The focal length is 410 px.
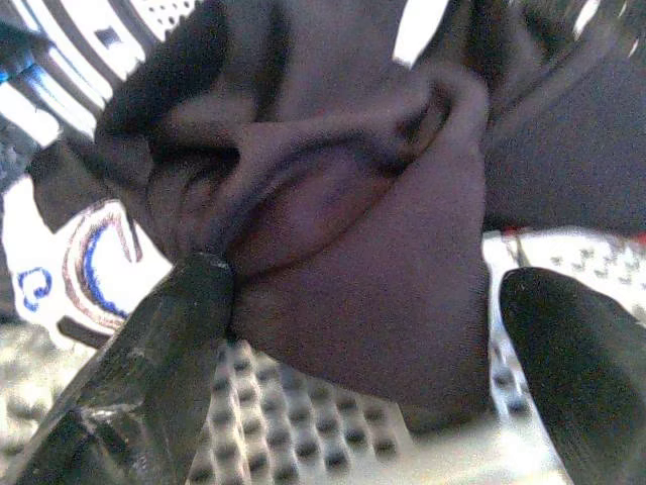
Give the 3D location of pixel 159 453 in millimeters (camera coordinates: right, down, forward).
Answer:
(-25, 32, 62)

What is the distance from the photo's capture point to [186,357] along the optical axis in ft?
0.225

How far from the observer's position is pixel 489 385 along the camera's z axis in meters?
0.093

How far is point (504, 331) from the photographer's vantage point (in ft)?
0.298

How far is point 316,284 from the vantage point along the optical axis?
0.096 metres

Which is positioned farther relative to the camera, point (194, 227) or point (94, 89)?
point (94, 89)

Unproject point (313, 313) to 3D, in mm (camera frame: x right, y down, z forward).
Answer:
(-3, 17, 97)

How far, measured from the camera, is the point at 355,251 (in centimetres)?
9.3

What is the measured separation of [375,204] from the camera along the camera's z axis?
0.094 m

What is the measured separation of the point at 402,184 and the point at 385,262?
0.018 metres

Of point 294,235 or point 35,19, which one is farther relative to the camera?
point 35,19

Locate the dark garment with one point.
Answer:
(352, 222)

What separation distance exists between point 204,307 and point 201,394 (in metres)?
0.017

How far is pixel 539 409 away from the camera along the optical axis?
8.3 cm

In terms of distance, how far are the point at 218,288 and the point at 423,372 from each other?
48 mm

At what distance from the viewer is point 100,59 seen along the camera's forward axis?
0.430 metres

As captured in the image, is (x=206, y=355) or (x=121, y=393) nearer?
(x=121, y=393)

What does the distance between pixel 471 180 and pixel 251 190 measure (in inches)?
2.07
